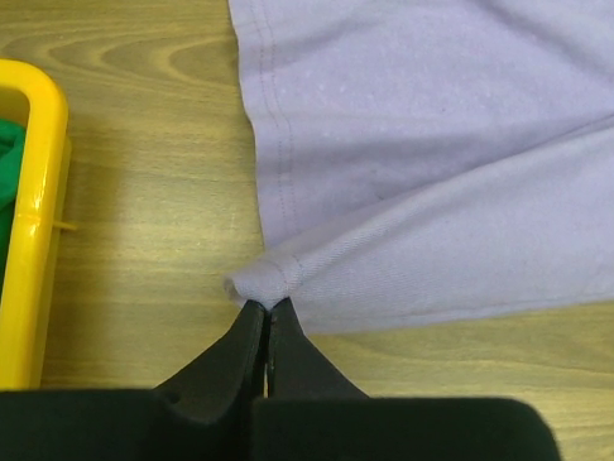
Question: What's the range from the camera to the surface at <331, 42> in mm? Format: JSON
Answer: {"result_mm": 274}

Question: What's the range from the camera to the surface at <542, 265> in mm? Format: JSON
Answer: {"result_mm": 266}

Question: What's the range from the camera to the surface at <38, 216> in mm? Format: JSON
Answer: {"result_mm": 193}

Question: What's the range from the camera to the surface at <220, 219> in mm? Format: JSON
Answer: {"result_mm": 265}

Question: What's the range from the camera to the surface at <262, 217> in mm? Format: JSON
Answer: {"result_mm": 264}

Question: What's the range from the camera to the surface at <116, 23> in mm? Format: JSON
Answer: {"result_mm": 265}

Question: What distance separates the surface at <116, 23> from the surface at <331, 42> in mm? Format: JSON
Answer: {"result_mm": 117}

